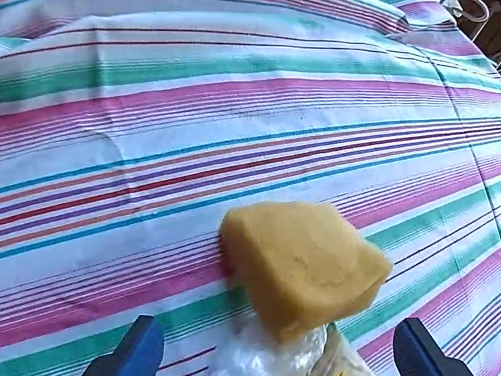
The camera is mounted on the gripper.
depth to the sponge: 15 cm
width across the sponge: 6 cm
